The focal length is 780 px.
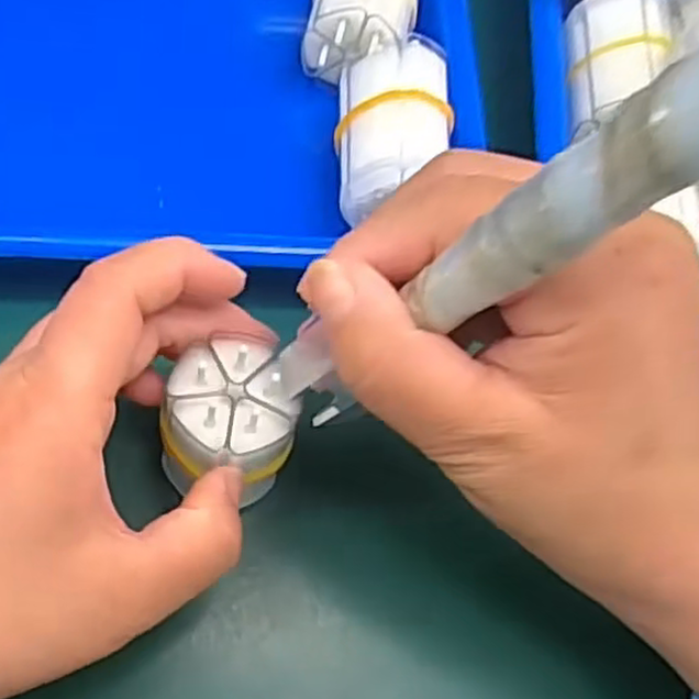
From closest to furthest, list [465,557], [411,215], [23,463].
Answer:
[23,463] → [411,215] → [465,557]

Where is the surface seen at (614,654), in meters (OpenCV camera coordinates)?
(0.084, 0.100, 0.258)

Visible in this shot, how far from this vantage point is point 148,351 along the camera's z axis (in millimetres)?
220

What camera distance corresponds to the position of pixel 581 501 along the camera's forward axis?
0.618 ft

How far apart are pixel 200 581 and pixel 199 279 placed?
3.18 inches

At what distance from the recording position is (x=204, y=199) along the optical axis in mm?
350

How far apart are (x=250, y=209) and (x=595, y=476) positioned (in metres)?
0.209

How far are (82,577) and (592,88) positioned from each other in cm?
26.6

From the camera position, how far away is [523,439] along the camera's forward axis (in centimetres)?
18.7

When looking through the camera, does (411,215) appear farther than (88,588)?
Yes

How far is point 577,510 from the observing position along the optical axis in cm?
19.0

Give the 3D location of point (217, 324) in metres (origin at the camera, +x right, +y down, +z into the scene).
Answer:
(-0.040, -0.006, 0.231)

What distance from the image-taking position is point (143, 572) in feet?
0.603

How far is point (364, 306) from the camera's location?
0.190 m

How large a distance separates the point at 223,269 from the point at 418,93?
119mm

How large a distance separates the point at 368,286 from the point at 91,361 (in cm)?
6.7

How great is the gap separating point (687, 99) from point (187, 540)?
0.134 meters

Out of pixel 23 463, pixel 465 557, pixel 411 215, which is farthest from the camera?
pixel 465 557

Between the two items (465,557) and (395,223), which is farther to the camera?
(465,557)

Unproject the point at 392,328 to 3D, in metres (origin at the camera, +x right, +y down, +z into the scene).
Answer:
(0.008, -0.003, 0.188)

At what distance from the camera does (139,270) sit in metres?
0.197

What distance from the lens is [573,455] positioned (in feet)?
0.610
